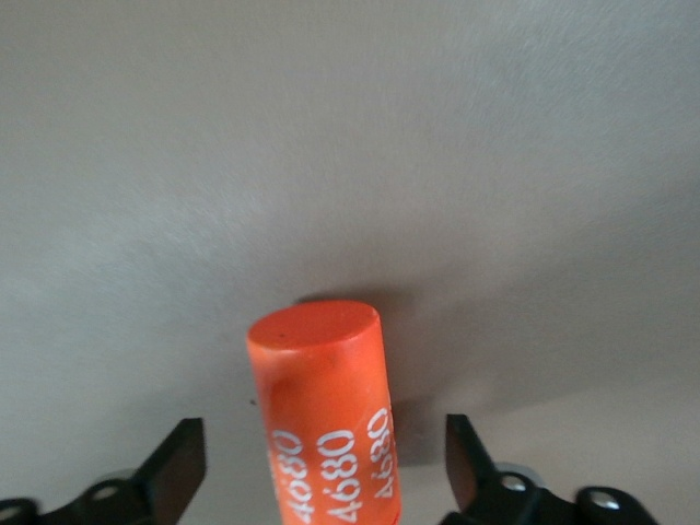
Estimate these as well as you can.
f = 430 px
What would it take, sideways and vertically, for the arm to point at the orange cylinder seen at (317, 352)?
Answer:
Left by 0.0 cm / up by 4.0 cm.
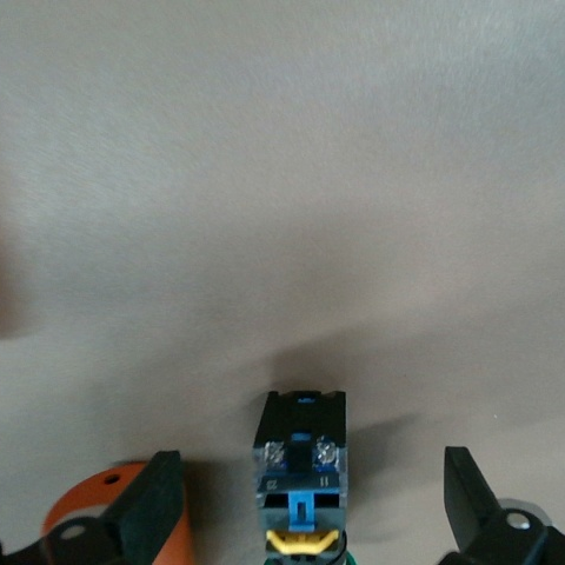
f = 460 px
What would it take, sideways and vertically, for the arm to point at the orange cylinder seen at (93, 494)?
Answer:
Left by 8.0 cm / down by 1.2 cm.
